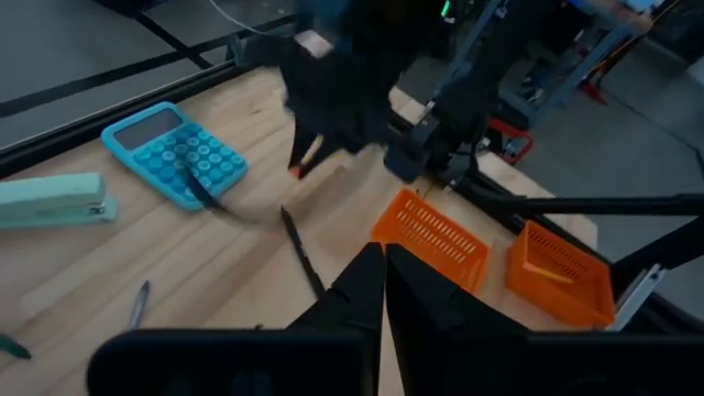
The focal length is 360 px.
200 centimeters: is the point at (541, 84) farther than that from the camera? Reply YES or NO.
YES
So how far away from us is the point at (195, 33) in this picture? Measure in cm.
208.9 centimeters
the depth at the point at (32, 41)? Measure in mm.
1631 millimeters
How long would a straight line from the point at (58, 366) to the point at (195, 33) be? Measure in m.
2.221 meters
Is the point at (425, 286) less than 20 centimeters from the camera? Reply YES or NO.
YES
